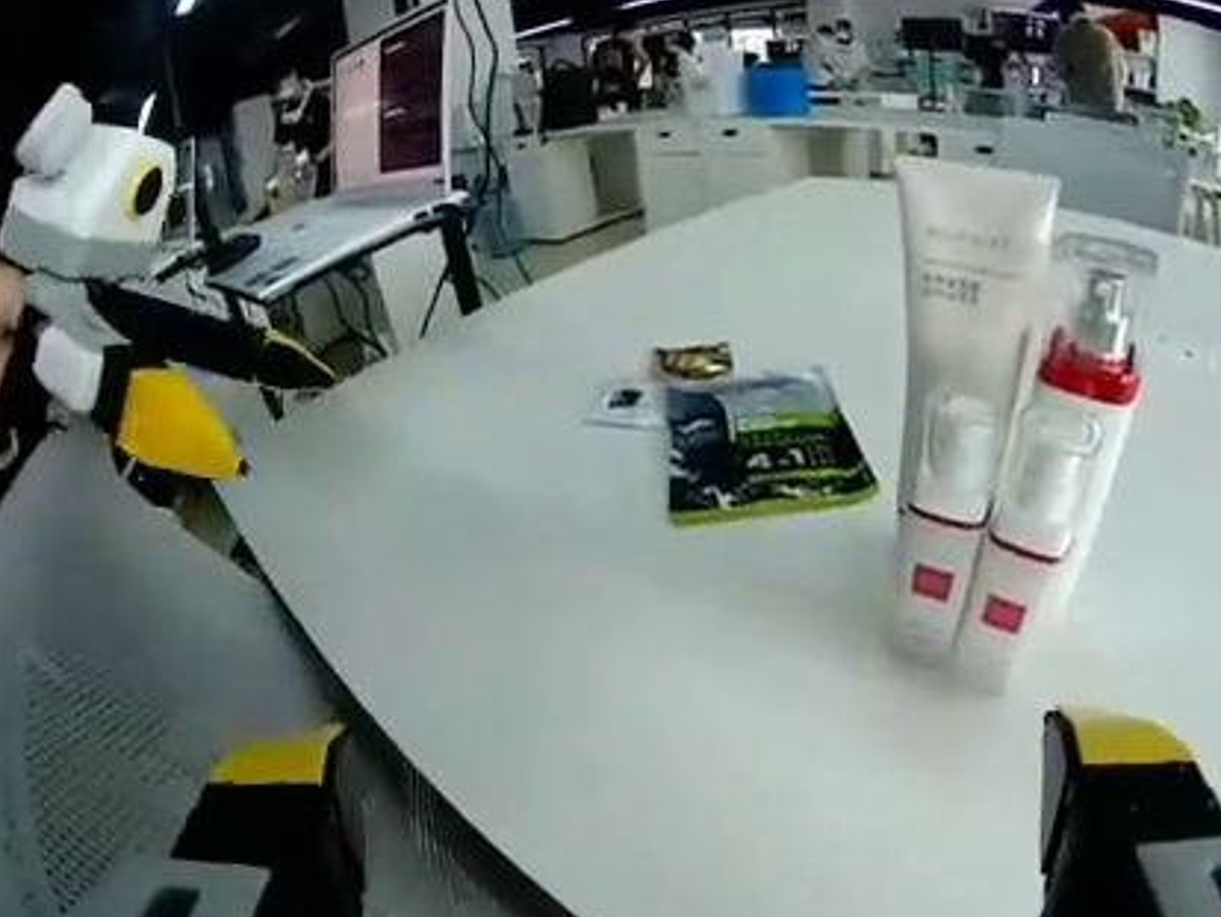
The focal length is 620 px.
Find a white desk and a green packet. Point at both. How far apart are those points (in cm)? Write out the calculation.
White desk: at (650, 661), depth ≈ 25.8 cm
Green packet: at (762, 449), depth ≈ 37.7 cm
Gap in the image plane ≈ 11.0 cm
Depth gap = 37.7 − 25.8 = 11.9 cm
Straight-line distance = √(gap in the image plane² + depth gap²) = √(11.0² + 11.9²) = 16.2 cm
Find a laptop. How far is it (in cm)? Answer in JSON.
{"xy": [387, 122], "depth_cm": 62.8}
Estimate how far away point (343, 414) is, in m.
0.495
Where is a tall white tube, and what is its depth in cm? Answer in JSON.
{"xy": [971, 325], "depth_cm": 21.1}
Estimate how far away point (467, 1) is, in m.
3.443
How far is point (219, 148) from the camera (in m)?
3.224
